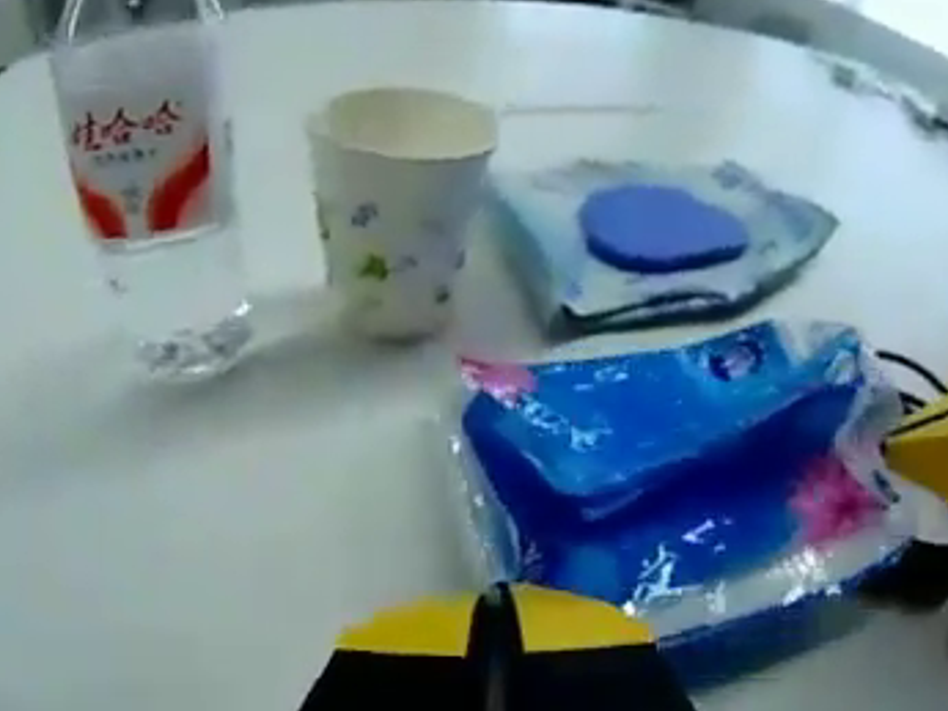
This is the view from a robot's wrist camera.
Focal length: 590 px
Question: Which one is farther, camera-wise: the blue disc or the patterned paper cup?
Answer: The blue disc.

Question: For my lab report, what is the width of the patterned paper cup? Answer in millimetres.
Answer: Roughly 54 mm.

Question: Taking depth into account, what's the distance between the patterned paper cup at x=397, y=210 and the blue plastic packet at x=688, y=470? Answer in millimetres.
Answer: Roughly 115 mm.

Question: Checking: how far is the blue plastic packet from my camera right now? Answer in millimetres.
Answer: Roughly 142 mm.

